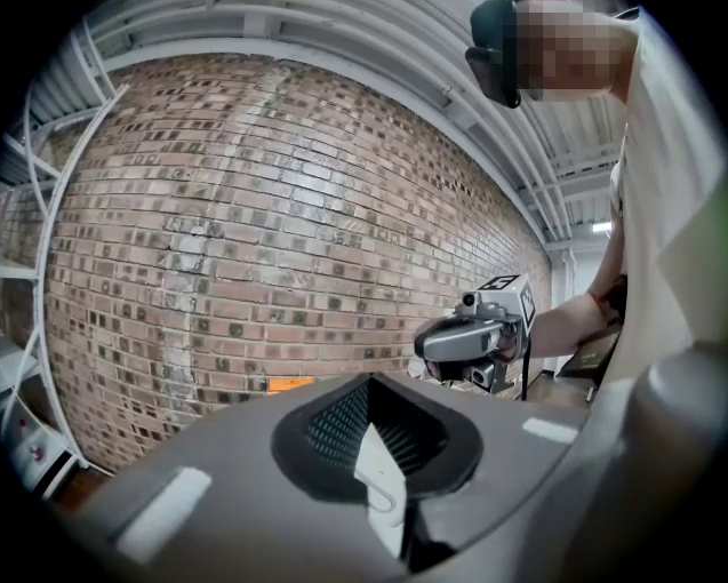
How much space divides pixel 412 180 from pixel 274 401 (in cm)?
93.2

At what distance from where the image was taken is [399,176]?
700 millimetres

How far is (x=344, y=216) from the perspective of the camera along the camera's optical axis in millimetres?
591

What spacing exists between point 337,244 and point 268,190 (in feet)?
0.974

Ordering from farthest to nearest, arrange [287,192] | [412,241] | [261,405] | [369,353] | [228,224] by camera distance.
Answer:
[412,241]
[369,353]
[287,192]
[228,224]
[261,405]

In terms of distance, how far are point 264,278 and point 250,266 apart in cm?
5.4

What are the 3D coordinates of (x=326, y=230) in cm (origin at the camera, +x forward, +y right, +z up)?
(56.3, -12.9, 20.9)

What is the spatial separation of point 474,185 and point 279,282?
54.49 inches

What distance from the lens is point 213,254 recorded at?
411 millimetres

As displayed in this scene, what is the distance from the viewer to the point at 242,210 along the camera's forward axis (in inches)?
17.45

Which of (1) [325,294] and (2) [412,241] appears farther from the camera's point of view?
(2) [412,241]

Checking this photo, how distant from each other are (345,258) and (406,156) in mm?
644

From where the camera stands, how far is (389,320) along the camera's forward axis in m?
0.678

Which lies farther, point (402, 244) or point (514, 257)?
point (514, 257)

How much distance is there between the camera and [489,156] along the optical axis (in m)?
1.109

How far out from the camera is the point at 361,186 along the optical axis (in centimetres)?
61.9

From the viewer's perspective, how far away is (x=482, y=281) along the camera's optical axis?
1.003 m

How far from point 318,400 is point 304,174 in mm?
673

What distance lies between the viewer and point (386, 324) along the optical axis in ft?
2.211

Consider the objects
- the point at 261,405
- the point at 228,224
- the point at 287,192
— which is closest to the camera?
the point at 261,405

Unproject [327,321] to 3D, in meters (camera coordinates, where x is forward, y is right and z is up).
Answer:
(0.570, -0.123, -0.102)

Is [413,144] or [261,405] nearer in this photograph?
[261,405]

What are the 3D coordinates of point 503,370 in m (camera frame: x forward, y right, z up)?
(0.168, 0.172, -0.099)
